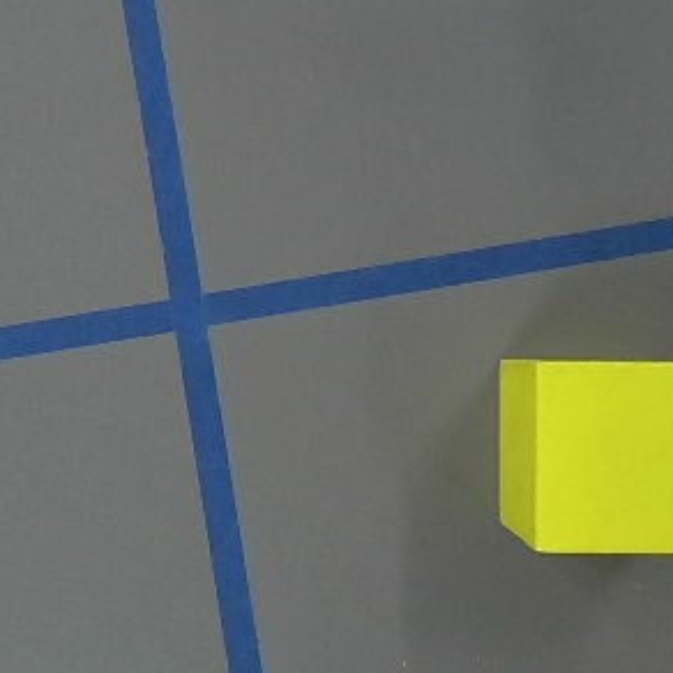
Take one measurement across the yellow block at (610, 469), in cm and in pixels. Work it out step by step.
Real span ≈ 5.0 cm
Edges: (610, 363), (610, 551)
Apparent span = 551 − 363 = 188 px
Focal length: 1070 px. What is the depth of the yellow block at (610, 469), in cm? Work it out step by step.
Distance = focal length × real span / apparent span = 1070 × 5.0 / 188 = 28.5 cm
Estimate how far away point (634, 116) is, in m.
0.337
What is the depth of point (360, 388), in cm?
33.1
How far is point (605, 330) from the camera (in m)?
0.335
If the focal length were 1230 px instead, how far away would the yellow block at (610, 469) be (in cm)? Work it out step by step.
Distance = focal length × real span / apparent span = 1230 × 5.0 / 188 = 32.7 cm
